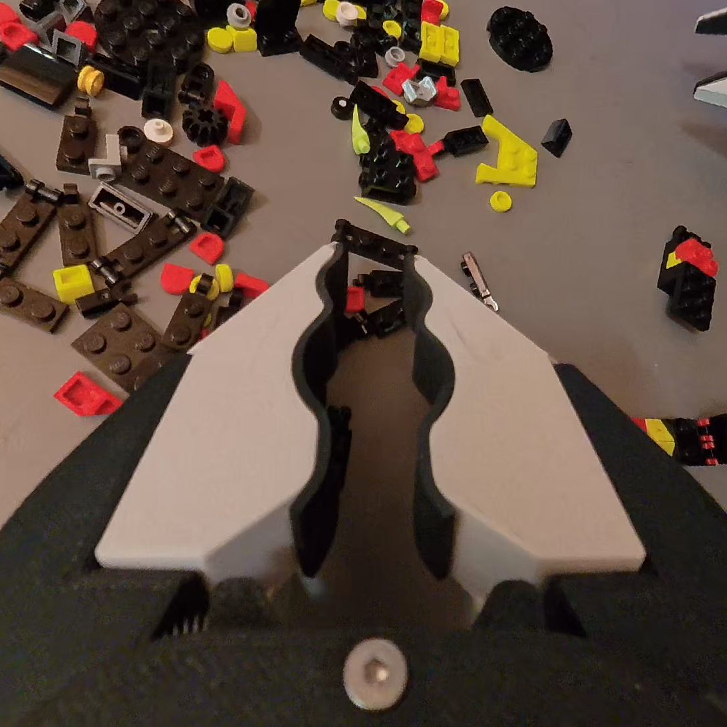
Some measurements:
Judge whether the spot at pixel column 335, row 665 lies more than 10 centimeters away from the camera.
No.

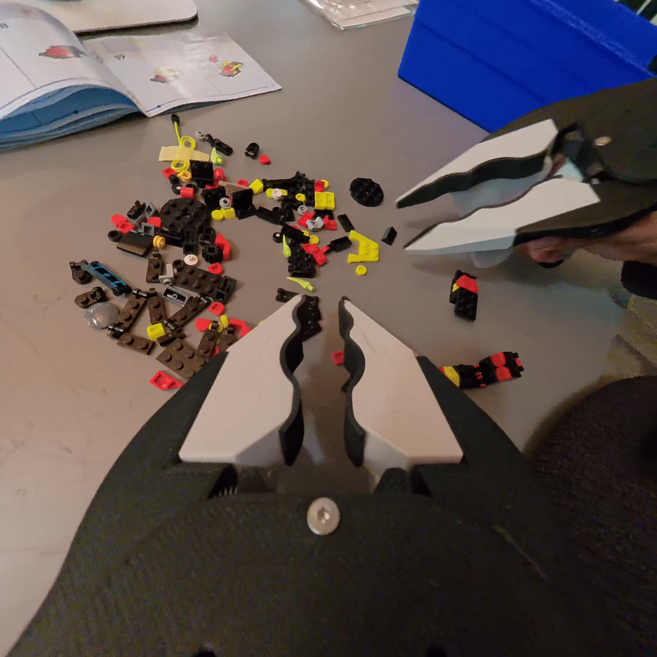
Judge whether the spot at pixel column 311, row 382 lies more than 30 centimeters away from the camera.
No.

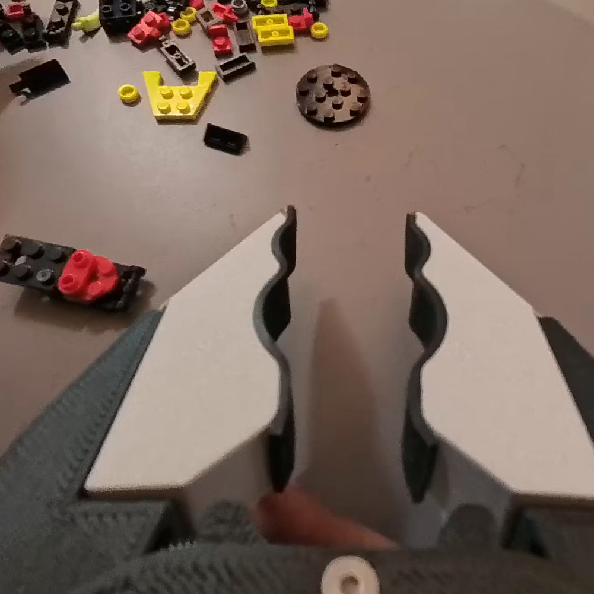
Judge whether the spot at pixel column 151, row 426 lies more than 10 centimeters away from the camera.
No.

